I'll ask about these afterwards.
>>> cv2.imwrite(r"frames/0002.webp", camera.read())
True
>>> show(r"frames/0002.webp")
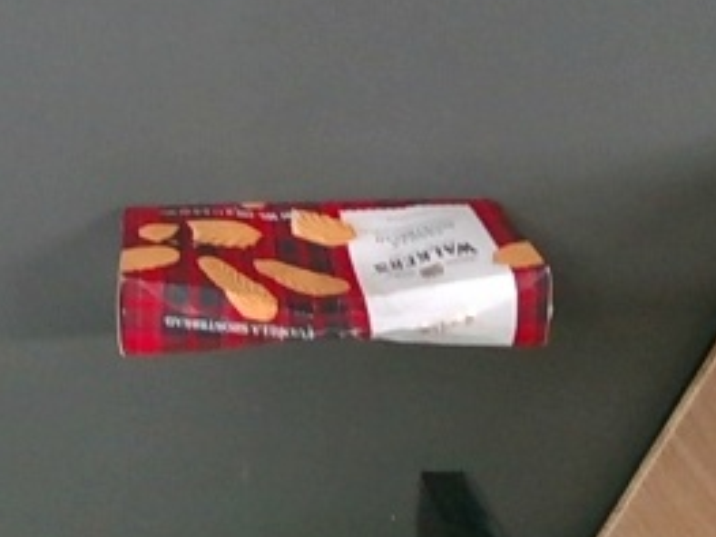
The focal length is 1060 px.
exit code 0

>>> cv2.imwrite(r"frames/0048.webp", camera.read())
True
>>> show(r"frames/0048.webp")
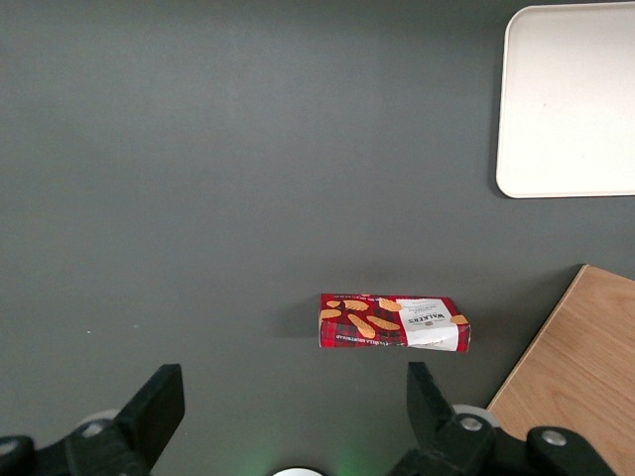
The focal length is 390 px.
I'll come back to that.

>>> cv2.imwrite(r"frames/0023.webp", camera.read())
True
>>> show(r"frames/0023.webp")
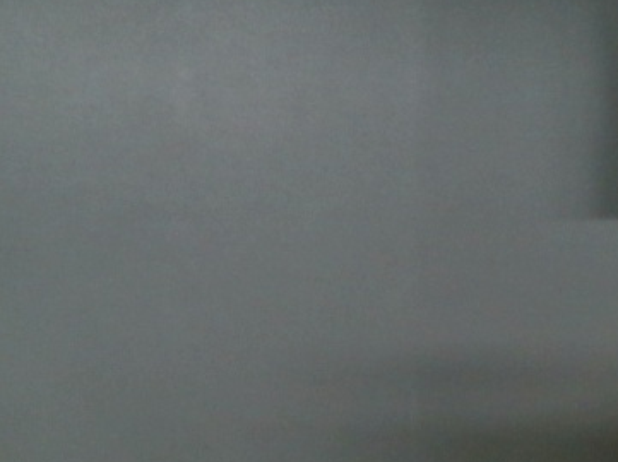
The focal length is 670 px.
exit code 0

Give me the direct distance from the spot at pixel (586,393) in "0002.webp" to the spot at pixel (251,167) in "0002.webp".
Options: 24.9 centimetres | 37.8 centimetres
24.9 centimetres
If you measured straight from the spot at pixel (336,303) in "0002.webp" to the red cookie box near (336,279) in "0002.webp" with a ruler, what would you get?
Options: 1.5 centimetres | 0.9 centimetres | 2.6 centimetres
2.6 centimetres
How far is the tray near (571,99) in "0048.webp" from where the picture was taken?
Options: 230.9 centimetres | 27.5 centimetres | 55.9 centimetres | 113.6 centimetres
55.9 centimetres
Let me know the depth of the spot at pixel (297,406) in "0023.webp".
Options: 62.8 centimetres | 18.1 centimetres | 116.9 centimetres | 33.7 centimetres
62.8 centimetres
